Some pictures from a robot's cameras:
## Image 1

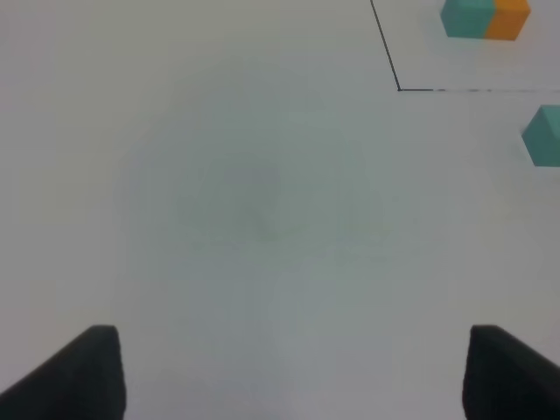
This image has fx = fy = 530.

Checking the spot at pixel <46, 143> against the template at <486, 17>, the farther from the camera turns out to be the template at <486, 17>.
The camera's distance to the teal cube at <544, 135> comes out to 44.1 centimeters.
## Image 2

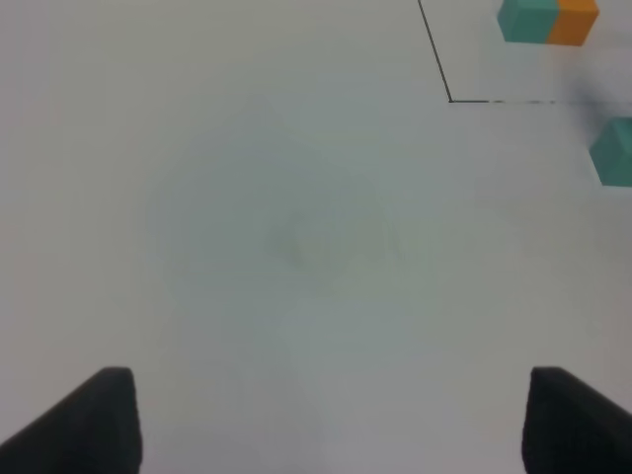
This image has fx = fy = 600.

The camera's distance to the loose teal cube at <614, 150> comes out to 44.1 centimeters.
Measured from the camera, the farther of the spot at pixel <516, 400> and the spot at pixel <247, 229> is the spot at pixel <247, 229>.
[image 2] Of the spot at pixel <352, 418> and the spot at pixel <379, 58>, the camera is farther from the spot at pixel <379, 58>.
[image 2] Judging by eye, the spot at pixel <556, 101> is 50.7 centimeters from the camera.
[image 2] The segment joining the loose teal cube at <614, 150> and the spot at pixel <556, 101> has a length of 8.5 centimeters.
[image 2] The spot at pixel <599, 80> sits 52.5 centimeters from the camera.
